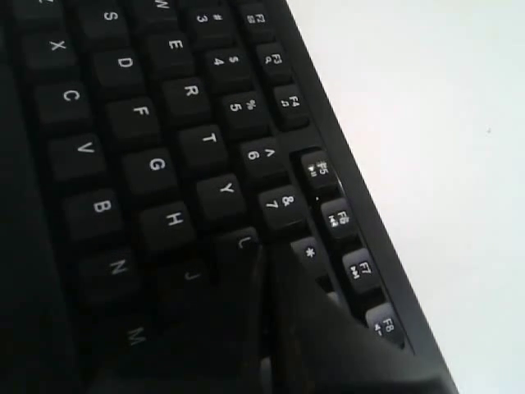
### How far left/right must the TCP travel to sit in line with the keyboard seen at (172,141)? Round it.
Left: 3 cm

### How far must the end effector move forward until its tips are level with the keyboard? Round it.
3 cm

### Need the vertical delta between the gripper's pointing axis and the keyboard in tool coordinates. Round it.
Up: 4 cm

